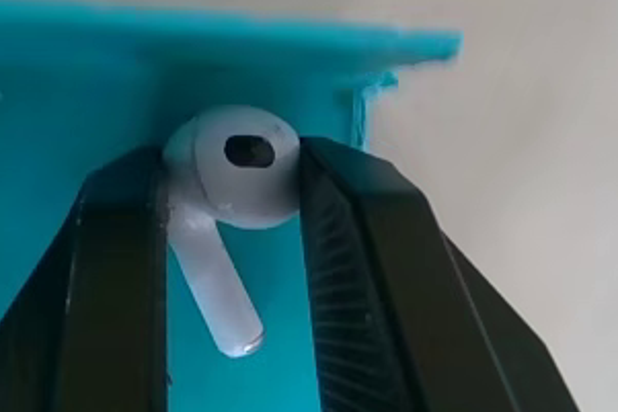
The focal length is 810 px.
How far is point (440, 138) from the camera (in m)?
0.126
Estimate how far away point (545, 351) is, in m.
0.065
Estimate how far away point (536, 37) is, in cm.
13.1
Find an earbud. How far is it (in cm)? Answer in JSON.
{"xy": [230, 160], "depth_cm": 9.5}
